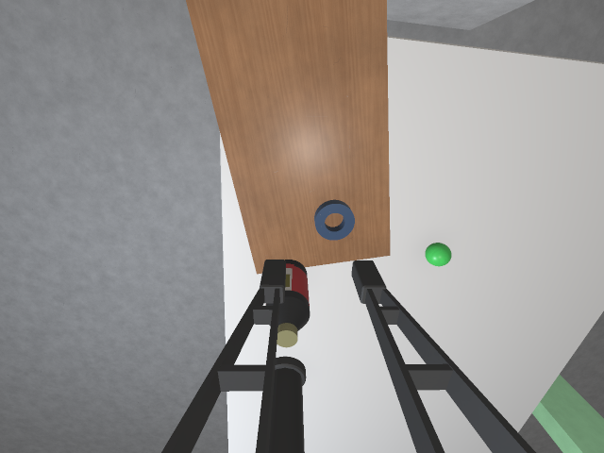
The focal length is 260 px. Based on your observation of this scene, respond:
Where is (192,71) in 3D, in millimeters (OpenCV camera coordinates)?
(-443, -631, 1070)

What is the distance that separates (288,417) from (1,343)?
7.265 ft

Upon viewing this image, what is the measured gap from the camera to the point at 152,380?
5.884 ft

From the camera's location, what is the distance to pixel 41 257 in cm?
139.4

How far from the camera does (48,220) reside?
1.312 meters

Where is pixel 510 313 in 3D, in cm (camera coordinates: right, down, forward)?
(41.5, 17.4, 52.5)

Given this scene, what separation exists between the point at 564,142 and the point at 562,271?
0.801 ft

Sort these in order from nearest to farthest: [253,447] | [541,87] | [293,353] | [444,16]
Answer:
[541,87]
[293,353]
[253,447]
[444,16]

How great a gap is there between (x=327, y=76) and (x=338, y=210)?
0.185m

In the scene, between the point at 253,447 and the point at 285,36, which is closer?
the point at 285,36

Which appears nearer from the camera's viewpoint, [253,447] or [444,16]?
[253,447]

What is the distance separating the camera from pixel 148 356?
1.701 m

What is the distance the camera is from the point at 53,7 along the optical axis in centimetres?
97.7

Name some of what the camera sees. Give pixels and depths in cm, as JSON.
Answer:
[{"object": "ball", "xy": [438, 254], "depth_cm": 42.5}, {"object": "bottle", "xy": [293, 304], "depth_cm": 36.5}]

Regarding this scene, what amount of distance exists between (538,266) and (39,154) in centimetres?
180.7

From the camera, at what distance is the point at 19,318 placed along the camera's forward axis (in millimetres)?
1554

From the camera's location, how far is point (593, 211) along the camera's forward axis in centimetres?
44.0

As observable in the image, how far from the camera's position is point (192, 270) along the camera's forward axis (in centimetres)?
144.9
